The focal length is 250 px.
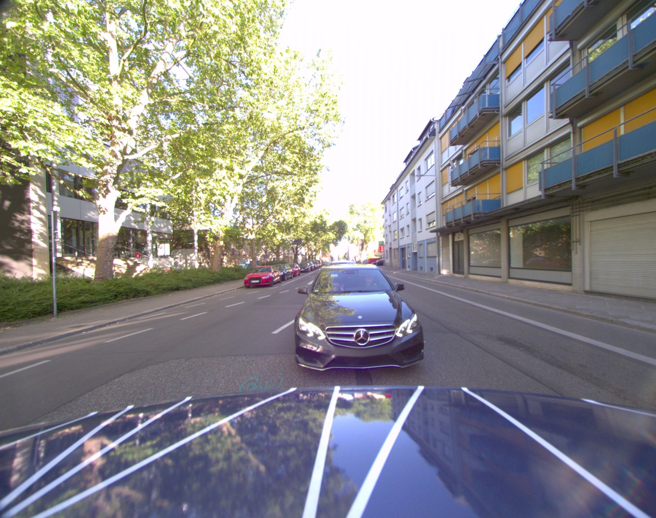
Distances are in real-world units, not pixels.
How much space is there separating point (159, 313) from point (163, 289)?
3.76 meters

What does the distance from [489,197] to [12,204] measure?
1005 inches

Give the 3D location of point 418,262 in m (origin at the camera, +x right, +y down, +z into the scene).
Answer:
(10.15, 0.43, 27.26)

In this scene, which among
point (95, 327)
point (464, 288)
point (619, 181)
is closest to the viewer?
point (619, 181)

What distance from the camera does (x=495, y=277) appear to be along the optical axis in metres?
13.6

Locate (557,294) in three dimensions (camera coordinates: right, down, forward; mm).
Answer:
(9170, 1406, 9466)

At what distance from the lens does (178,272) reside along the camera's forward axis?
634 inches

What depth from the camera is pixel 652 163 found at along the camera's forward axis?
18.0 ft

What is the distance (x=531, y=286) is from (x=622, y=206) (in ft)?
15.5

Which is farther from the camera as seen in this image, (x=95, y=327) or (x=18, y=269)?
(x=18, y=269)

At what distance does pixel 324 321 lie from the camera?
346cm

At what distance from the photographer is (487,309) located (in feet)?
26.2

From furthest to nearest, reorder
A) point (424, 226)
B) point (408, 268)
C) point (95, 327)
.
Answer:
point (408, 268) → point (424, 226) → point (95, 327)

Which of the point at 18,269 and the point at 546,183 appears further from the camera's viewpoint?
the point at 18,269

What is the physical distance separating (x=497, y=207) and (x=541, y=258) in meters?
7.02

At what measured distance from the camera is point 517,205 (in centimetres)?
1037

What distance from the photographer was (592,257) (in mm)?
8227

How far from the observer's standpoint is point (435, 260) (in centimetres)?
2220

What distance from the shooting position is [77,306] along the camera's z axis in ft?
28.2

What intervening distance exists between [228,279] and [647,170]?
20.9 m

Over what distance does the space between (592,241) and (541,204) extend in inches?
80.9

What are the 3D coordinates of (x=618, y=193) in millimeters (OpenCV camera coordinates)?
(8996, -2030, 7297)

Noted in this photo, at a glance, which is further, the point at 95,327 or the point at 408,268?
the point at 408,268
